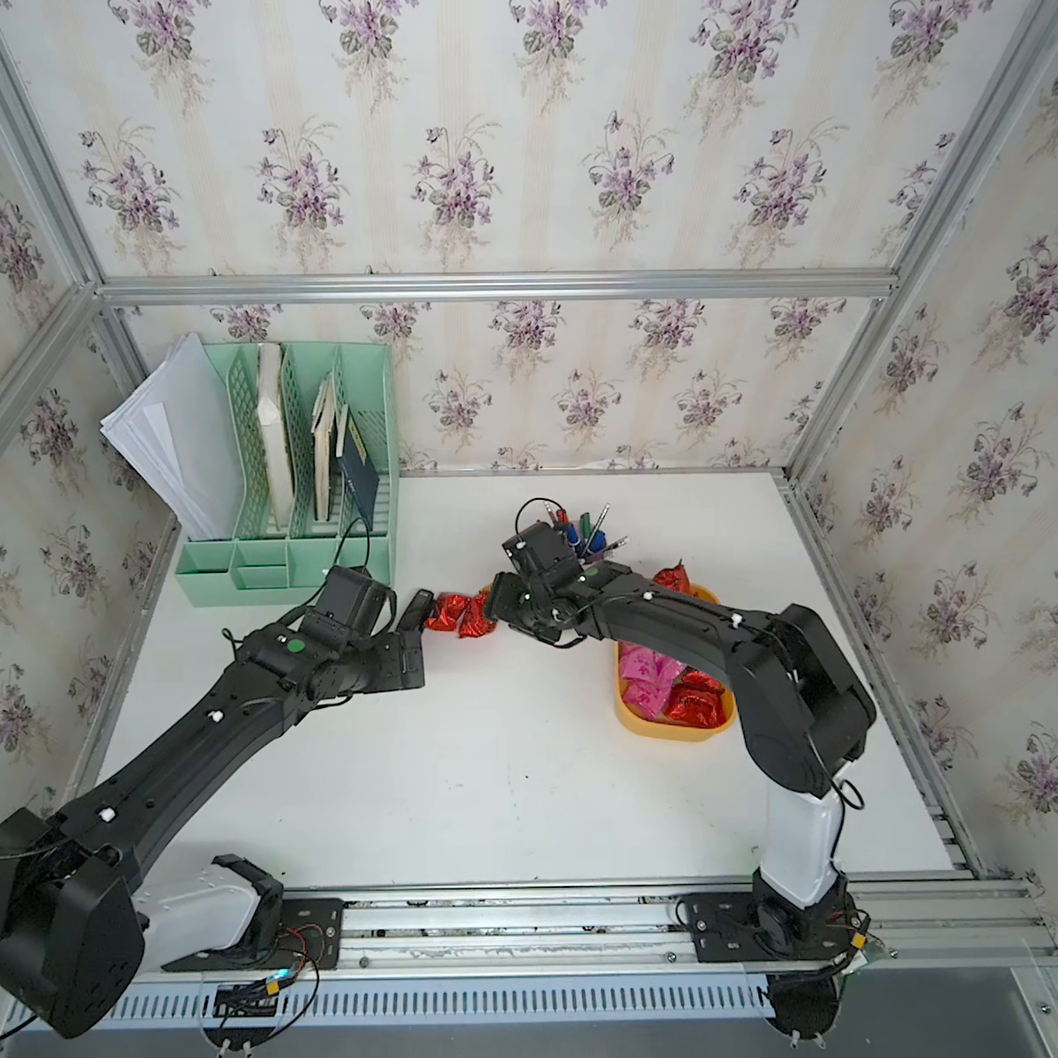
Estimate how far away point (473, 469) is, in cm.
127.9
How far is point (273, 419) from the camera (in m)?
0.949
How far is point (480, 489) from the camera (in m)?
1.231
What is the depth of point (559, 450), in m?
1.247
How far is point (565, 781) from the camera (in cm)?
86.2
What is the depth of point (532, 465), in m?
1.281
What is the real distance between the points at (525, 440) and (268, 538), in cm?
50.8
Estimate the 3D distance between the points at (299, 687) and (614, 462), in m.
0.888
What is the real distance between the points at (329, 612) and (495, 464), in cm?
70.3
